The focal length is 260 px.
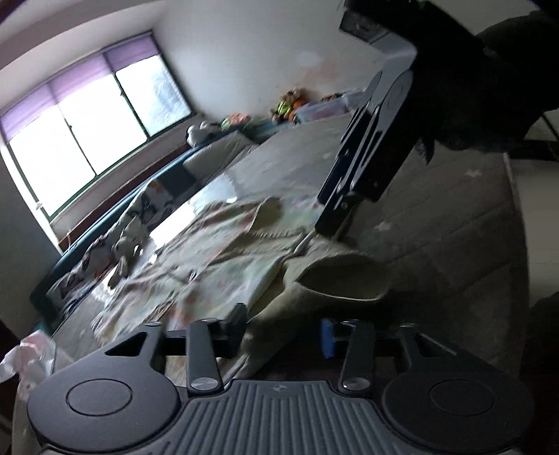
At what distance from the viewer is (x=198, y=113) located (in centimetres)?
273.1

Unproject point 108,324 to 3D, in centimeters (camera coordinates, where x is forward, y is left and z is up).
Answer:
(30.0, 24.8, -11.3)

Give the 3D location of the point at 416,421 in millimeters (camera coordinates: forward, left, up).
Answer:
(42, -30, -39)

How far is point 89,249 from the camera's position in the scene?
1.389 m

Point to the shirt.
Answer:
(217, 252)

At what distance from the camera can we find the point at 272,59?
1.758 m

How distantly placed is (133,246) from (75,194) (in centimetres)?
223.7

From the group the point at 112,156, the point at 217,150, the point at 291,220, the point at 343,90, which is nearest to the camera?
the point at 291,220

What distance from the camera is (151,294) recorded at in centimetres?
32.6

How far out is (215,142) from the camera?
199.8cm

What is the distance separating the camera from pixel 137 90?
7.247 ft

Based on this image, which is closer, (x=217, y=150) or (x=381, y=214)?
(x=381, y=214)

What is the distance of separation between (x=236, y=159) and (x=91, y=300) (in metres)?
1.709

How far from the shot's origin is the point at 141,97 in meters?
2.260

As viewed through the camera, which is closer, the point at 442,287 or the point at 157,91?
the point at 442,287

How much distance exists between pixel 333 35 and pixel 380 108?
184.2 centimetres

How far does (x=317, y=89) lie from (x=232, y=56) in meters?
0.917

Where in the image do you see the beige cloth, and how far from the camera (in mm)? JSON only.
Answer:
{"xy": [335, 280], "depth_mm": 166}

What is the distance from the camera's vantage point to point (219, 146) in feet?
6.494
